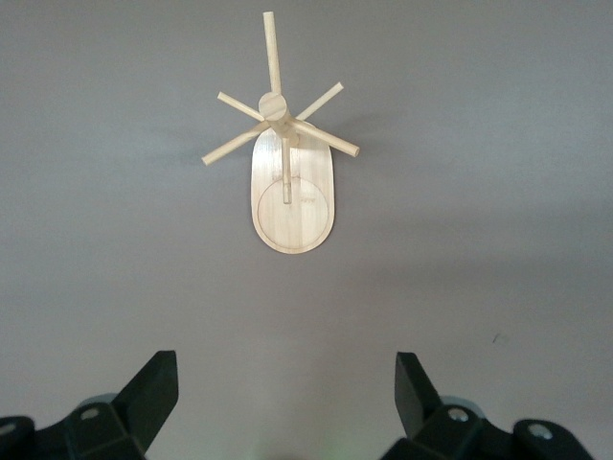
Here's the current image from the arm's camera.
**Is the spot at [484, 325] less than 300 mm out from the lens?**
no

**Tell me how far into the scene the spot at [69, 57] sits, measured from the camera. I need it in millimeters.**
The spot at [69, 57] sits 594 mm from the camera.

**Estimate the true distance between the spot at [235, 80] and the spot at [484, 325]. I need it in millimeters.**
Between the spot at [235, 80] and the spot at [484, 325], the distance is 595 mm.

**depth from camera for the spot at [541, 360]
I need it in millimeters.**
The spot at [541, 360] appears at a camera distance of 658 mm.

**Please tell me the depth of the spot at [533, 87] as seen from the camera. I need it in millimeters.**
Relative to the camera, the spot at [533, 87] sits at a depth of 595 mm.

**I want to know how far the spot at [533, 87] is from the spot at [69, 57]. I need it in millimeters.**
In the real scene, the spot at [533, 87] and the spot at [69, 57] are separated by 750 mm, point to point.

